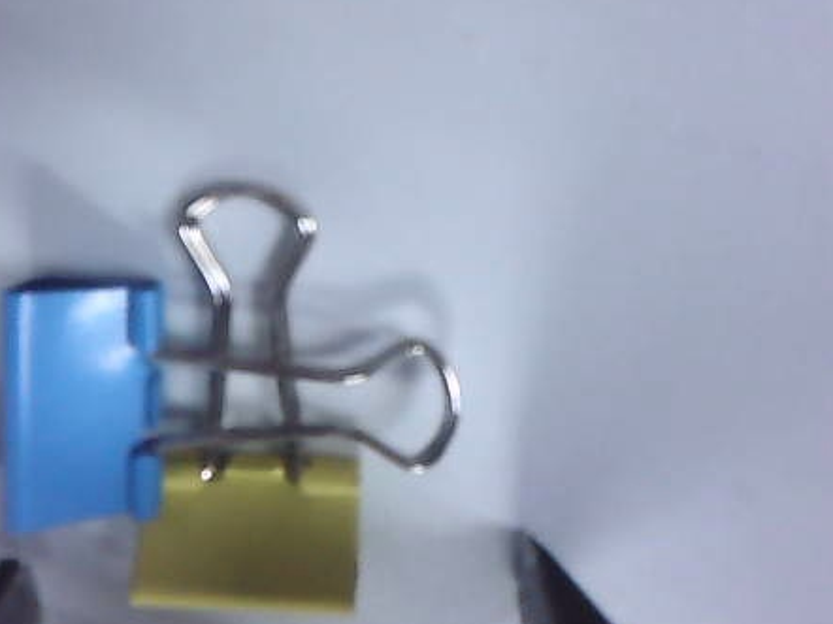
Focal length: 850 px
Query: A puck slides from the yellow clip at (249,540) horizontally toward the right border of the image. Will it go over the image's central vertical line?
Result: yes
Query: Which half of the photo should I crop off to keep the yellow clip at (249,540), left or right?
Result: right
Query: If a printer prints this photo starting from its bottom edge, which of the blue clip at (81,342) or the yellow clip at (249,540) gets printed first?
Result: the yellow clip
